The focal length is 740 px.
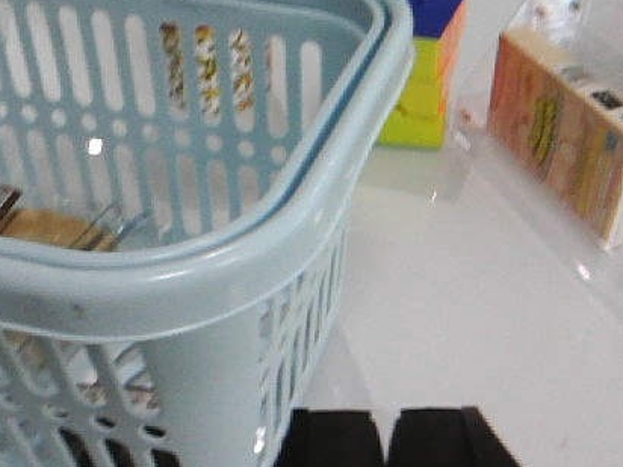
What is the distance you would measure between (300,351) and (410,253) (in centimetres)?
16.1

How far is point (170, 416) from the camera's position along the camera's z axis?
0.863 ft

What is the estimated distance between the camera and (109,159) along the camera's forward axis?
448mm

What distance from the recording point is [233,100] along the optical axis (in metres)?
0.397

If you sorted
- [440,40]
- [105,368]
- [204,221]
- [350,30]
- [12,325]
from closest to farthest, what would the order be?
1. [12,325]
2. [105,368]
3. [350,30]
4. [204,221]
5. [440,40]

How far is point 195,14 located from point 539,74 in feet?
0.786

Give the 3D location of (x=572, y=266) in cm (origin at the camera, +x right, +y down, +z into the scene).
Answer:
(16.7, 2.1, 46.6)

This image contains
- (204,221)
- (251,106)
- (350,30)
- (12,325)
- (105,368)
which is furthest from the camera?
(204,221)

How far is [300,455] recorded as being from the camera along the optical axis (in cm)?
10.0

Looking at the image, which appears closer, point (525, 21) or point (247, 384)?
point (247, 384)

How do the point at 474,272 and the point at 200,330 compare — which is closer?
the point at 200,330

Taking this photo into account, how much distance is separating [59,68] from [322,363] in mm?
214

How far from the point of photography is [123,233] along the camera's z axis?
47.5 centimetres

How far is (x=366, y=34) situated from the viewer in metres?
0.339

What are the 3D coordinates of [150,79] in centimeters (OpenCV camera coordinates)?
(-8.5, -8.2, 41.2)

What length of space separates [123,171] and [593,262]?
0.972ft

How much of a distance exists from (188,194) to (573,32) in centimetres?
29.5

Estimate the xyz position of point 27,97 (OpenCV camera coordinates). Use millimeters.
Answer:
(-158, -76, 438)

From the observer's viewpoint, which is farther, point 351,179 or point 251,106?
point 251,106

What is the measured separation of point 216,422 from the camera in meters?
0.273

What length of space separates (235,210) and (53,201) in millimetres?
123

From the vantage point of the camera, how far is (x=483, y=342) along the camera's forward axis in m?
0.419

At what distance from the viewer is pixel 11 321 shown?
0.208 meters
